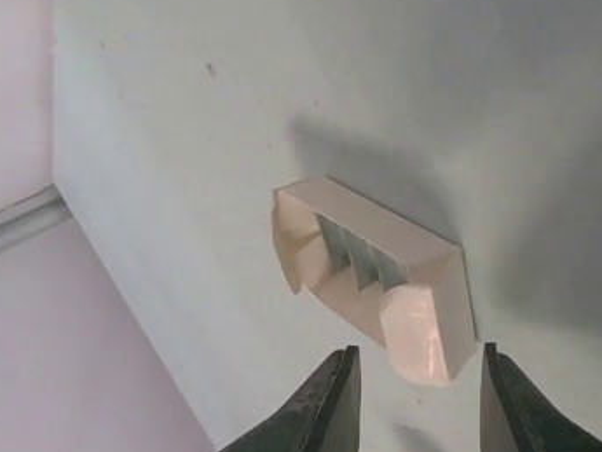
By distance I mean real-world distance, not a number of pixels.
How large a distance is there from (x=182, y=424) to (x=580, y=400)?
672 mm

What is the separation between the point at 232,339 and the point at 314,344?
12.6 cm

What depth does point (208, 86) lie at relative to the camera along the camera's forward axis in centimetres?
24.1

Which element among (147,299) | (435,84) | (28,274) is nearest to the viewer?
(435,84)

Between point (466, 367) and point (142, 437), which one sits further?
point (142, 437)

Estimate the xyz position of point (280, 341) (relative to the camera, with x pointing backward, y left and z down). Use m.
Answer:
(-0.316, 0.008, 0.048)

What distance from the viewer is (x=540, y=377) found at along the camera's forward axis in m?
0.151

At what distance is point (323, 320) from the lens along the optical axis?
0.255 m

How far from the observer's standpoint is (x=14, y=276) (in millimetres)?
751

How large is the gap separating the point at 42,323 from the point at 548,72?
0.708 meters

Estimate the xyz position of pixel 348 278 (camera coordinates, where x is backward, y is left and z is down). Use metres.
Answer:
(-0.189, -0.012, 0.013)

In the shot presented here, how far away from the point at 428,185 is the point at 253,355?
234 mm

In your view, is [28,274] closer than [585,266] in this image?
No

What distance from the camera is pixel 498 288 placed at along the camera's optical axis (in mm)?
149

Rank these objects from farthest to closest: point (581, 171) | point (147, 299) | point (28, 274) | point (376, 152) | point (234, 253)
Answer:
point (28, 274) > point (147, 299) > point (234, 253) > point (376, 152) > point (581, 171)

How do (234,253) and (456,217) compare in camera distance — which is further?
(234,253)

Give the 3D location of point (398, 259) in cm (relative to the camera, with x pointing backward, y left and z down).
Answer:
(-15.4, -2.1, 0.7)

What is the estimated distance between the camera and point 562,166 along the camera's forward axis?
0.380 ft

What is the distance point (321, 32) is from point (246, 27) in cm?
3.7

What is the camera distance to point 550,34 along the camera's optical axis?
106mm

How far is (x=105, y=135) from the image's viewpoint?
0.411 m

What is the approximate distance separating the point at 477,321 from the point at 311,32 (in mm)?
73

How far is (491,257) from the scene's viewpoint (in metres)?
0.147
